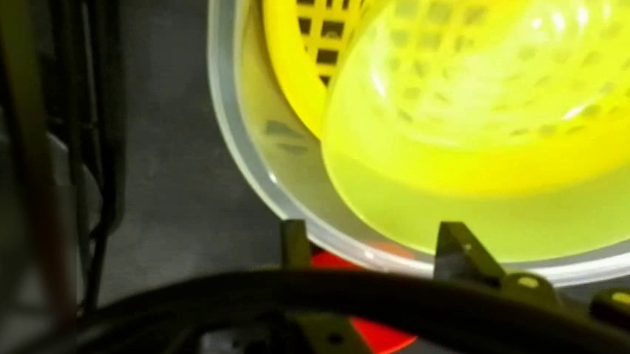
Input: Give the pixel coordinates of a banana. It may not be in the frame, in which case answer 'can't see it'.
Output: can't see it
